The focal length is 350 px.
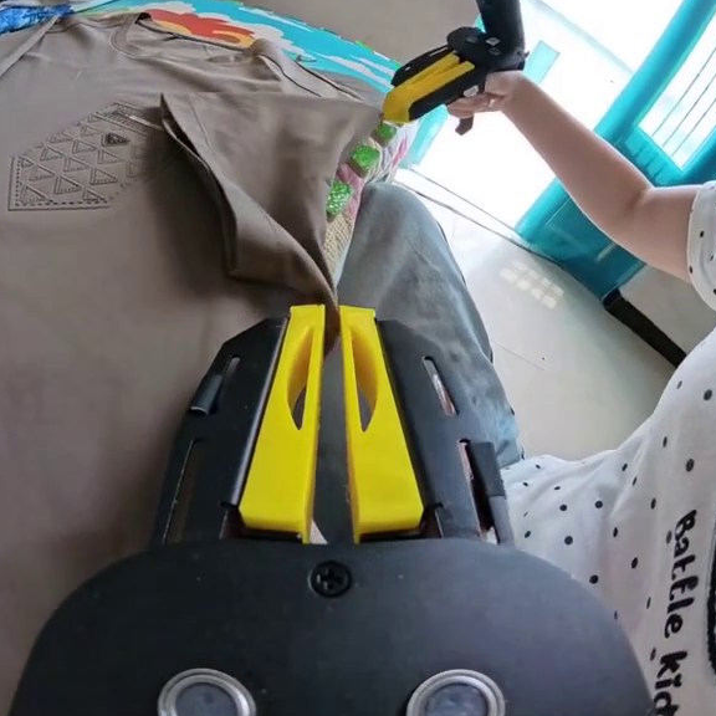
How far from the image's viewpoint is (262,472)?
0.072 m

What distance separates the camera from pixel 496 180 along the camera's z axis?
1.660 meters

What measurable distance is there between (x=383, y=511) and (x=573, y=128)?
1.334ft

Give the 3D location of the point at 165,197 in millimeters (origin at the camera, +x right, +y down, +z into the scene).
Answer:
(-125, -101, 189)

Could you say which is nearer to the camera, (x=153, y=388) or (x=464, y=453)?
(x=464, y=453)

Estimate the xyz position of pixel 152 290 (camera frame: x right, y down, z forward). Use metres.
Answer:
(-0.105, -0.032, 0.157)

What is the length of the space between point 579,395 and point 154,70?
1.866 m

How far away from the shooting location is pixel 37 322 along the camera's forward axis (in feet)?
0.406

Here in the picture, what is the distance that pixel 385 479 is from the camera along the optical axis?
0.073m

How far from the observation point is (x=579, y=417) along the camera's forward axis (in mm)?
1438

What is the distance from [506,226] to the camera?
6.116ft

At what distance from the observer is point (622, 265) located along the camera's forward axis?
73.45 inches

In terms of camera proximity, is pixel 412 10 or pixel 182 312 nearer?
pixel 182 312

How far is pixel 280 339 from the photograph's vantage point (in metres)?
0.102

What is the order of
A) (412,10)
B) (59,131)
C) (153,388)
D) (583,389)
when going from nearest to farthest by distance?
(153,388) < (59,131) < (412,10) < (583,389)

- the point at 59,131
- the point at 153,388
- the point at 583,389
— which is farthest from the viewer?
the point at 583,389

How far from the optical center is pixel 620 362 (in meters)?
1.793

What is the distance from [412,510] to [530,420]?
1439mm

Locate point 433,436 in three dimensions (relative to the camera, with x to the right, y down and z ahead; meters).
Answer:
(0.017, 0.018, 0.080)

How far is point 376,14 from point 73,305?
1.685m

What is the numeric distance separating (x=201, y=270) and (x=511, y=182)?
6.424 ft

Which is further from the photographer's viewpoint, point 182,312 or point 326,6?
point 326,6

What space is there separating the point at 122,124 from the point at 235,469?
11.88 inches
